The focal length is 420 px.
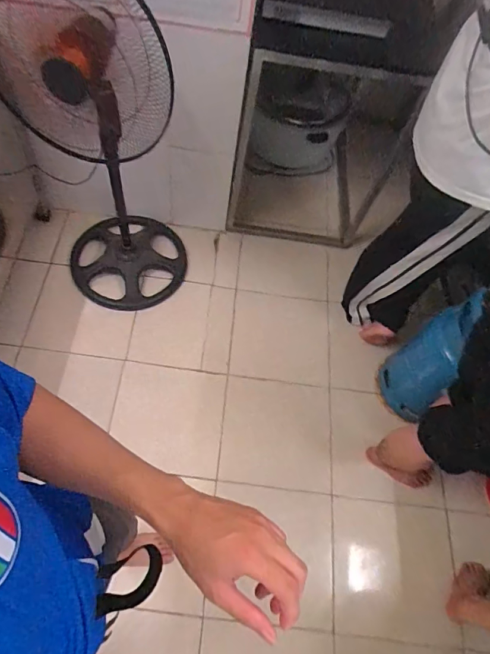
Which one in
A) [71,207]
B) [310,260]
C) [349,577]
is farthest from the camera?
[310,260]

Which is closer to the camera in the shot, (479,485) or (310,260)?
(479,485)

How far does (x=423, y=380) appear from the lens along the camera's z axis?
154.0 centimetres

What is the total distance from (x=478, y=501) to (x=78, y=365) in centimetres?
155.0

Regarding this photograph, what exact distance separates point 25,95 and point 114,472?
1.11m

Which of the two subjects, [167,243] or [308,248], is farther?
[308,248]

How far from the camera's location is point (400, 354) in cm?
162.2

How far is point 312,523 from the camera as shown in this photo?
1392 mm

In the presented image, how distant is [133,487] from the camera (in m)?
0.38

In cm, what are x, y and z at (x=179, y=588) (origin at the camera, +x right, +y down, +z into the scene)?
(-20.0, 79.3, 121.8)

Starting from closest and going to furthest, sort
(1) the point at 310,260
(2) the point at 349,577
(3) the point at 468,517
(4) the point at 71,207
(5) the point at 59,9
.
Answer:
(5) the point at 59,9 → (2) the point at 349,577 → (3) the point at 468,517 → (4) the point at 71,207 → (1) the point at 310,260

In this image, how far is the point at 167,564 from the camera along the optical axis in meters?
1.23

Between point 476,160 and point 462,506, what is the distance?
1183 millimetres

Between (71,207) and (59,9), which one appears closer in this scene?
(59,9)

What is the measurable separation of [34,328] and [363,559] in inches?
55.31

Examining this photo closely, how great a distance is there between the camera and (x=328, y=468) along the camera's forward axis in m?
1.48

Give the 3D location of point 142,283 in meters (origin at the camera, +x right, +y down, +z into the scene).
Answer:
(-0.427, -0.176, 1.719)

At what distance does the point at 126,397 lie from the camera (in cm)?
151.7

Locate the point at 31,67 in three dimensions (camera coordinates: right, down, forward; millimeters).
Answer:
(-518, -625, 1013)

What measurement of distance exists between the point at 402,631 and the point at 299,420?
0.70 meters

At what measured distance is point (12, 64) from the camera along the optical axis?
1.05 m

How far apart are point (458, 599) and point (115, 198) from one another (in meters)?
1.82

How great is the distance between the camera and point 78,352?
1555 mm
